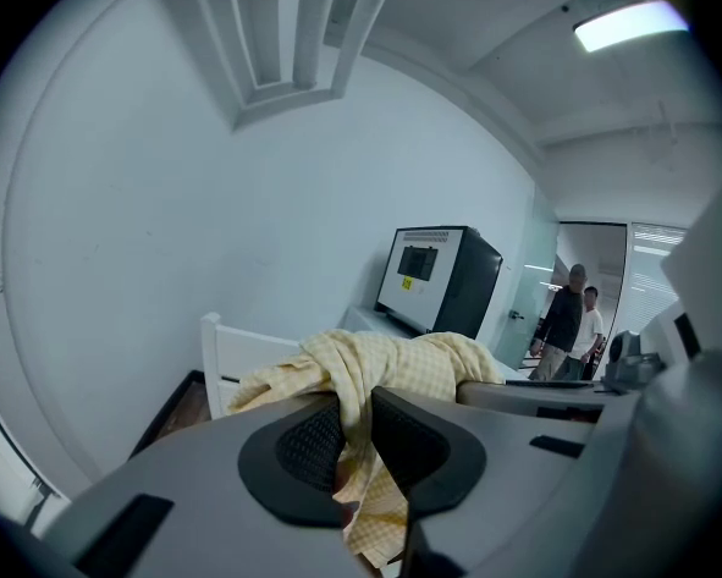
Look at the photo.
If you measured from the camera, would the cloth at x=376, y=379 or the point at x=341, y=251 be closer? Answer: The cloth at x=376, y=379.
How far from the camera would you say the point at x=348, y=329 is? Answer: About 99.5 centimetres.
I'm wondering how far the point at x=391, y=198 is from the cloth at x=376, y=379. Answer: About 113.5 centimetres.
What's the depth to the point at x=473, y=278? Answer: About 67.3 centimetres.
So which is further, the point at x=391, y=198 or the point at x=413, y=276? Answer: The point at x=391, y=198.
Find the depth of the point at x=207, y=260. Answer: About 81.0 centimetres.
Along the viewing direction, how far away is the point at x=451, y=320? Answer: About 67.0 centimetres.
